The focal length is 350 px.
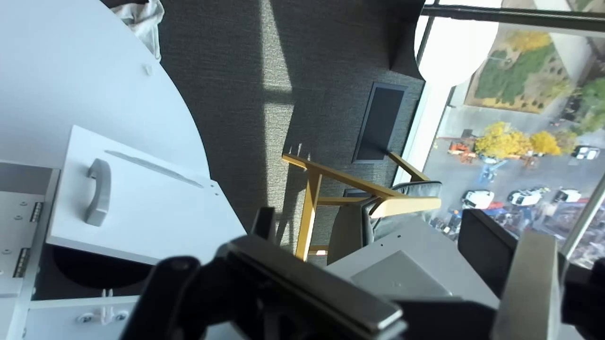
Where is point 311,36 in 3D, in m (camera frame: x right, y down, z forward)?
(0.030, -0.574, 1.469)

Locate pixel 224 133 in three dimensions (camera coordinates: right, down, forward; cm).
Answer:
(-33.8, -16.3, 147.9)

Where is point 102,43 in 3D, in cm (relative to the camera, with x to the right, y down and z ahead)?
(-31.6, -20.3, 54.5)

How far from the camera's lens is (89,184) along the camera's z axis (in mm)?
397

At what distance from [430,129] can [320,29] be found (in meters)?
0.948

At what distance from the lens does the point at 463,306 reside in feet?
0.296

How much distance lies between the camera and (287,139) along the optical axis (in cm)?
163.5

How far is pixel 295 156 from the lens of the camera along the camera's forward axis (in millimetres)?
1682

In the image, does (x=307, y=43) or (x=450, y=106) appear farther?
(x=450, y=106)

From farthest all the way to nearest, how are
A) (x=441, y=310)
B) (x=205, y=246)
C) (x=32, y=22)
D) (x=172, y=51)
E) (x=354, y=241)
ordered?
(x=354, y=241)
(x=172, y=51)
(x=32, y=22)
(x=205, y=246)
(x=441, y=310)

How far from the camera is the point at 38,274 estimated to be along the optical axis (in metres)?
0.346

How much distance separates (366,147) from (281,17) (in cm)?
82.4

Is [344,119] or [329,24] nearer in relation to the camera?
[329,24]

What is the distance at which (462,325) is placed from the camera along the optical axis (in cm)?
8.2

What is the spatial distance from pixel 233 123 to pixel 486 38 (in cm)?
118.4

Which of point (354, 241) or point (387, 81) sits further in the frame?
point (387, 81)

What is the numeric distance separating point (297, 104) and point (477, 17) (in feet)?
2.826

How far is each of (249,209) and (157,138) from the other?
3.605 ft

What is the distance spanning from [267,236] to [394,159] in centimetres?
188.3

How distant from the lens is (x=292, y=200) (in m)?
1.816

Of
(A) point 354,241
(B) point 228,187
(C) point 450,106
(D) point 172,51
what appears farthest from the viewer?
(C) point 450,106

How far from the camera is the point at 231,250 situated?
110 millimetres

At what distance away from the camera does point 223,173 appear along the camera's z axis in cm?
155.8
